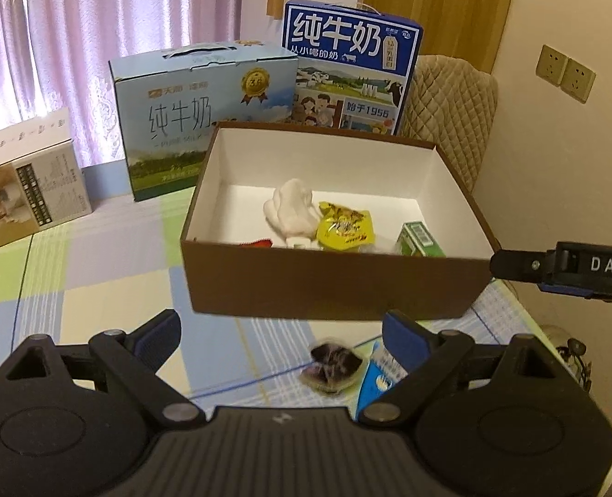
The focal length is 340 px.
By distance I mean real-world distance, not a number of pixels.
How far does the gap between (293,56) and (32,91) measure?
116.9 centimetres

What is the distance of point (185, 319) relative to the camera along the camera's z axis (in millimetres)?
373

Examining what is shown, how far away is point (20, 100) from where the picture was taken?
2.962 ft

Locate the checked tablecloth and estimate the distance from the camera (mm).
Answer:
(62, 288), 362 mm

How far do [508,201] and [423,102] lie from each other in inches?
17.56

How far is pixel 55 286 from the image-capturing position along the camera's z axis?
35.9cm

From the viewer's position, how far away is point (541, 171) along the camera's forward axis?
0.778 meters

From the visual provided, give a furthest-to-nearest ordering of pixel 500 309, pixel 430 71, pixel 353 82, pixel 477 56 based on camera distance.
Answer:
1. pixel 477 56
2. pixel 430 71
3. pixel 353 82
4. pixel 500 309

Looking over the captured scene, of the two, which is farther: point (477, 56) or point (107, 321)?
point (477, 56)

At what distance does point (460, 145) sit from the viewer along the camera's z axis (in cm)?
86.5

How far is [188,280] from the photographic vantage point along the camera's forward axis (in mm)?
331

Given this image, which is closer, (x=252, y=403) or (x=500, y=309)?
(x=252, y=403)

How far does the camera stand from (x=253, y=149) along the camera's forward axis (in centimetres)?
49.9

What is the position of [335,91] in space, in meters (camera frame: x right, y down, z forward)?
(0.054, -0.273, 0.555)

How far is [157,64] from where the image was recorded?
391mm

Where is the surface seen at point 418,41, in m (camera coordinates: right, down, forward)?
(0.192, -0.336, 0.470)

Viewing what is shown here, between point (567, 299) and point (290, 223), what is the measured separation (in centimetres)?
86.8

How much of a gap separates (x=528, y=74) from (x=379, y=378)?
0.890 metres
